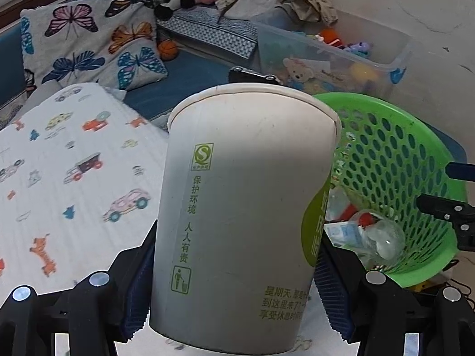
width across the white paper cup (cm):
5.4
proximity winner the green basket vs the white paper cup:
white paper cup
